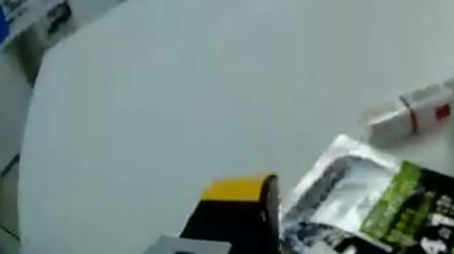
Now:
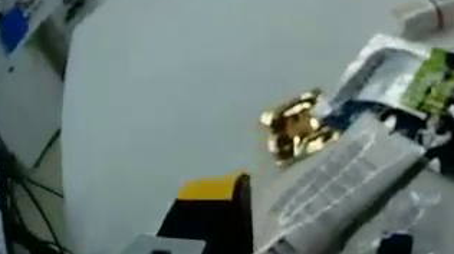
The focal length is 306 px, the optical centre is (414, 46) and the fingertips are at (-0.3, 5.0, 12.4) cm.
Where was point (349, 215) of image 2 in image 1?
out of view
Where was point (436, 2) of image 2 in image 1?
[409, 103]
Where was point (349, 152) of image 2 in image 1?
out of view
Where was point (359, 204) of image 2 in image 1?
out of view
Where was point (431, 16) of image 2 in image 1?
[404, 120]
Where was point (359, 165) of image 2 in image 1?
out of view
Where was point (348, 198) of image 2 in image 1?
out of view
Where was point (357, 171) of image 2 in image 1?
out of view
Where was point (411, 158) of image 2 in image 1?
out of view
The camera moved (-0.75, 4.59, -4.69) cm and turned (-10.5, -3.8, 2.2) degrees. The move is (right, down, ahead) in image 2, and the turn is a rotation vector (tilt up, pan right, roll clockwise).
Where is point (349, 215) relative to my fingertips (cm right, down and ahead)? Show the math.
Match in image 1: out of view, so can't triangulate
Estimated depth ≈ 17.0 cm
Right of the camera ≈ -4.1 cm
Down from the camera ≈ 10.8 cm
From the fingertips = (right, down, depth) - fingertips = (-4.1, 10.8, 17.0) - (-0.3, 5.0, 12.4) = (-3.8, 5.8, 4.6) cm
Between the fingers? no
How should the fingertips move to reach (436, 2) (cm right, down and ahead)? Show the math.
Match in image 1: (409, 103)
Lens distortion: small
With the camera's turn undone = (409, 103) rotated by (10.5, 3.8, -2.2) degrees = (430, 46)
Disparity in y = 46 - 2 = 44 px
Pixels from centre = 46 - 46 = 0 px
Depth = (focal length · move down - pixels from centre · move ahead) / disparity = (306 · 4.59 - 0 · (-4.69)) / 44 = (1404.54 - 0) / 44 = 1404.54 / 44 = 31.9 cm
Right of the camera = (x - centre x) · depth / focal length = (436 - 414) · 31.9 / 306 = 2.3 cm
Down from the camera = (y - centre y) · depth / focal length = (2 - 46) · 31.9 / 306 = -4.6 cm
From the fingertips = (right, down, depth) - fingertips = (2.3, -4.6, 31.9) - (-0.3, 5.0, 12.4) = (2.6, -9.6, 19.5) cm
Between the fingers? no
